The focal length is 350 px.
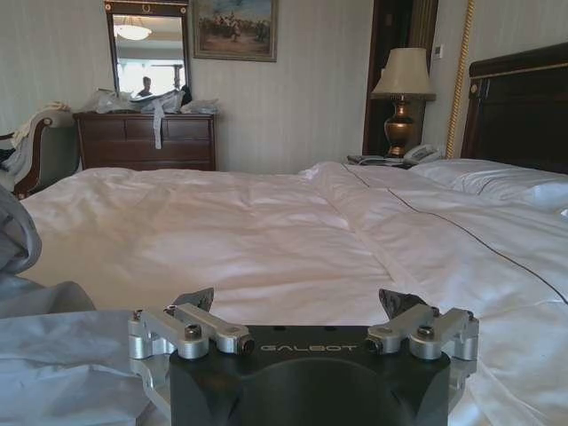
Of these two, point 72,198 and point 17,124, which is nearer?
point 72,198

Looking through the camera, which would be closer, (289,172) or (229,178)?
(229,178)

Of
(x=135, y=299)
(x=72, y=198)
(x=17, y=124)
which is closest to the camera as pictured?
(x=135, y=299)

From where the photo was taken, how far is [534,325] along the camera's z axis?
1.493 ft

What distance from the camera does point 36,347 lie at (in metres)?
0.330

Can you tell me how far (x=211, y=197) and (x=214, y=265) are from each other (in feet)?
1.866

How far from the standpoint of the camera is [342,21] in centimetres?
344.9

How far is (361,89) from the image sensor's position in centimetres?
366.2

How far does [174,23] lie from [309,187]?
103.95 inches

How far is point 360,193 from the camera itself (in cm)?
108.9

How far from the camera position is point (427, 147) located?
223.8 centimetres

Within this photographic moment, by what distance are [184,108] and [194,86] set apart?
46.9cm

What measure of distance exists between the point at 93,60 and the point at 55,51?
1.079 ft

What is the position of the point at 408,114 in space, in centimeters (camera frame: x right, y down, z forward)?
(92.0, -72.4, 247.6)

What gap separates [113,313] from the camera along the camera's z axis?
390mm

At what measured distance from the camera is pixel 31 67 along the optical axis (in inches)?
125.36

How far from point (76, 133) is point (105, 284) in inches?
121.04

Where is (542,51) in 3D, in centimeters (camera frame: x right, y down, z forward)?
(115.5, -71.8, 151.8)

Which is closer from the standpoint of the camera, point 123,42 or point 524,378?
point 524,378

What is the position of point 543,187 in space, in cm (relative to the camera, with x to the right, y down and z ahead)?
(91.7, -9.5, 119.9)

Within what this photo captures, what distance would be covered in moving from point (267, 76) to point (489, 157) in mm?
2327

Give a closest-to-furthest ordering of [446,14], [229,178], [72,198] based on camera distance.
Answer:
[72,198] → [229,178] → [446,14]

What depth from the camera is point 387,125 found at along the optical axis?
8.186ft
